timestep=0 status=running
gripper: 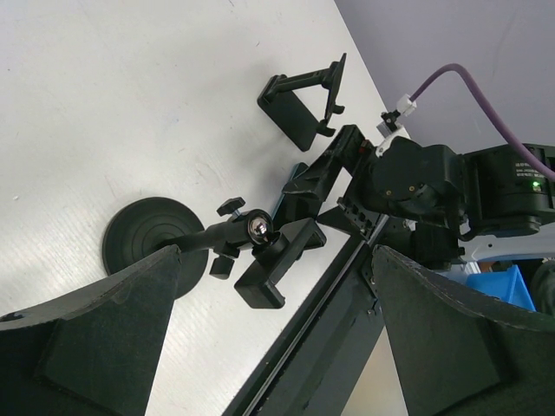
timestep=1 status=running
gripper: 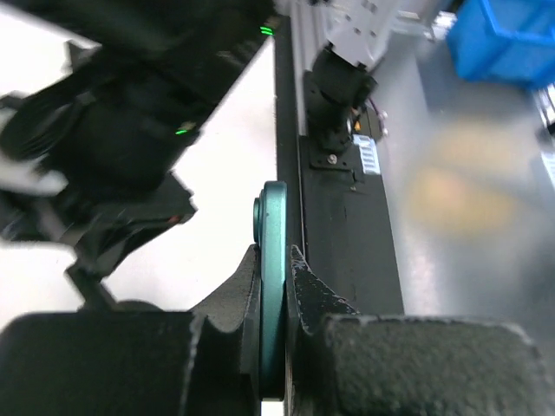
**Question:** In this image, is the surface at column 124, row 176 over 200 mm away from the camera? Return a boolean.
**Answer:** False

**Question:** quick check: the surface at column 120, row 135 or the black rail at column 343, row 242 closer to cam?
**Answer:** The surface at column 120, row 135

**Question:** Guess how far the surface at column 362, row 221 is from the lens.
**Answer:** 494 mm

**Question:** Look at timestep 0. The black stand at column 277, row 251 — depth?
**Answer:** 235 mm

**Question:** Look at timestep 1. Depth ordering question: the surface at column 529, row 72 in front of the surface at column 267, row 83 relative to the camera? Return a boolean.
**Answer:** False

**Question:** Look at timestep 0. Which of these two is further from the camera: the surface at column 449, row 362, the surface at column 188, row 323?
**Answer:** The surface at column 188, row 323

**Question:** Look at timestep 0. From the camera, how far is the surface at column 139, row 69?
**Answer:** 386 mm

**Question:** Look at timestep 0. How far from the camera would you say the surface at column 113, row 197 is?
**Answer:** 344 mm

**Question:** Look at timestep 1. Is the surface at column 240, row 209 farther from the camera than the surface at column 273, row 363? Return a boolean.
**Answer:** True

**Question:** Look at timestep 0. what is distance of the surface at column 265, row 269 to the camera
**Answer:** 229 mm

